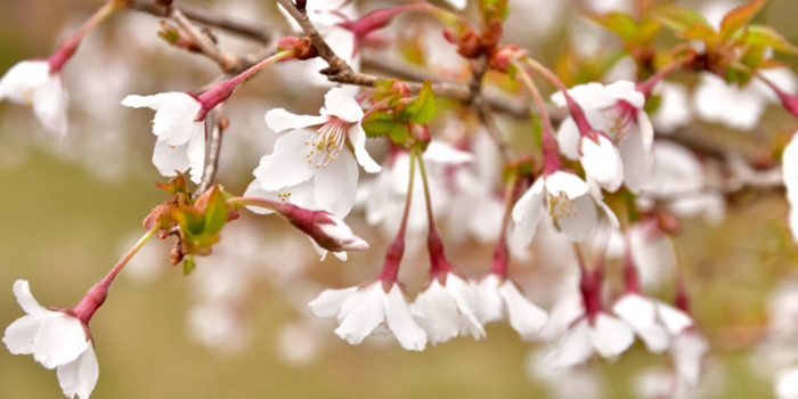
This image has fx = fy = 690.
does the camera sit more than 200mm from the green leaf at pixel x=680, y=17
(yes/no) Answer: No
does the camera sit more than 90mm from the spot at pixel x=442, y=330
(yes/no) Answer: Yes
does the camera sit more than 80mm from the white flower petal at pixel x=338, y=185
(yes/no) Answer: Yes
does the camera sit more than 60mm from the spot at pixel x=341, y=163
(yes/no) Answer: Yes
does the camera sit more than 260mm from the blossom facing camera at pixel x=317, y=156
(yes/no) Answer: No
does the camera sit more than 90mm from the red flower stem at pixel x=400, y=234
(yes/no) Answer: Yes
